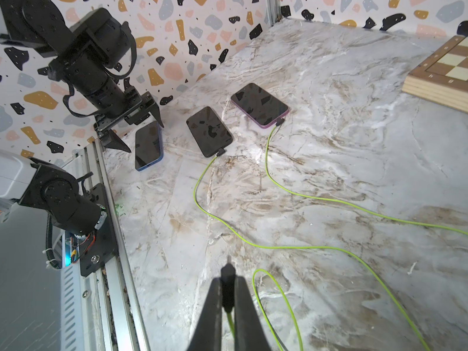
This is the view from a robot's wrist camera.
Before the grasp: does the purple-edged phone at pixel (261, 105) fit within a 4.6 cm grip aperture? no
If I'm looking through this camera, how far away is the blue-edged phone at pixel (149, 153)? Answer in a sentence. The estimated depth of the blue-edged phone at pixel (149, 153) from the camera is 48.0 cm.
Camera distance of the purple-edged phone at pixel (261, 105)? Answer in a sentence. The purple-edged phone at pixel (261, 105) sits 43.9 cm from the camera.
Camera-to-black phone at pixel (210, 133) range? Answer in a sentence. The picture puts the black phone at pixel (210, 133) at a depth of 44.7 cm.
